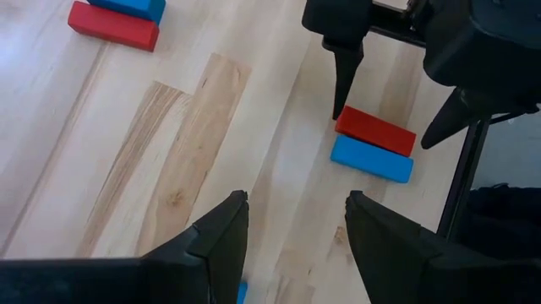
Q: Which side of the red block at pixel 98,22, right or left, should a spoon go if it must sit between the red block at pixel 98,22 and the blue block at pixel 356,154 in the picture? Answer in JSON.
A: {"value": "right"}
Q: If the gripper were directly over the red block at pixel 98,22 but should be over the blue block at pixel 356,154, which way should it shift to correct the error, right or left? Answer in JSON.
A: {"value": "right"}
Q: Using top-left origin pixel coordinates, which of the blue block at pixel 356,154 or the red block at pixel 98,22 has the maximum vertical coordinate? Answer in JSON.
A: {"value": "the blue block"}
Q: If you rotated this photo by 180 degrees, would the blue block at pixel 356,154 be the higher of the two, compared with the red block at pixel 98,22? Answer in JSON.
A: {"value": "yes"}
